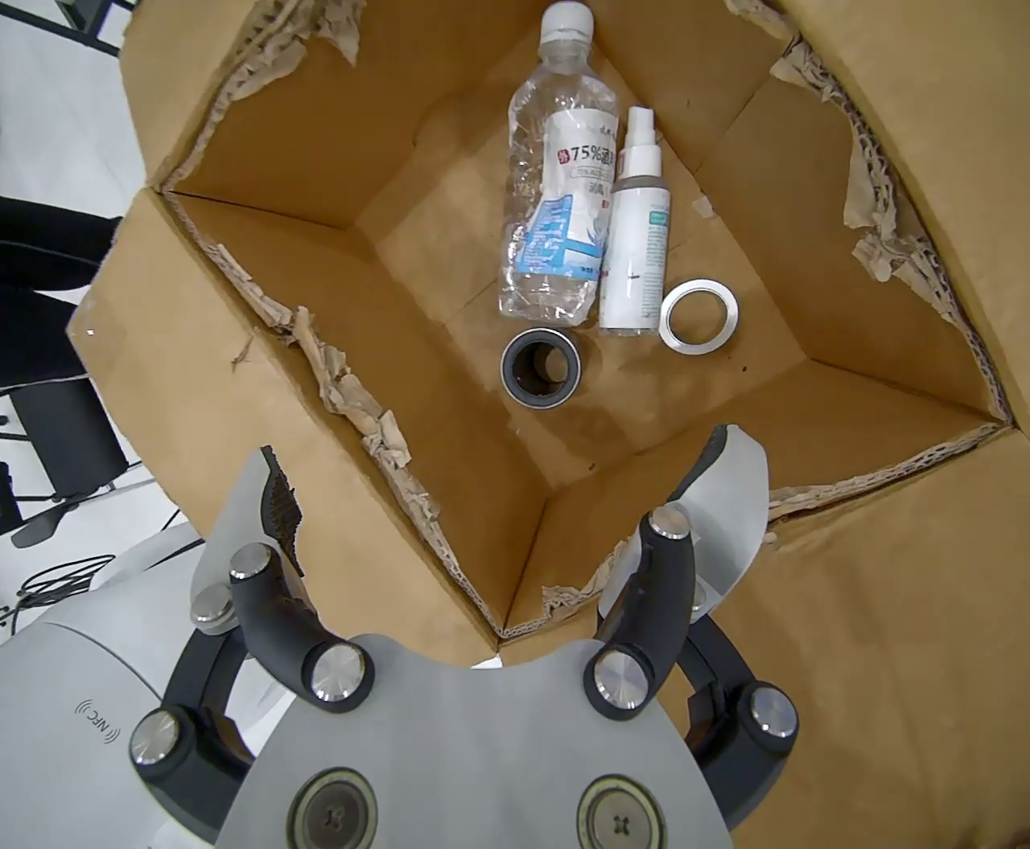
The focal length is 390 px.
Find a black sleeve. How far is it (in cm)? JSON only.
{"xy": [510, 371], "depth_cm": 24.8}
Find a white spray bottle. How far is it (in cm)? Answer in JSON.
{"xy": [636, 242], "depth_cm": 23.3}
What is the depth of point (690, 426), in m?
0.29
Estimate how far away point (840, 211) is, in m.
0.13
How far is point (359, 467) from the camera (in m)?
0.19
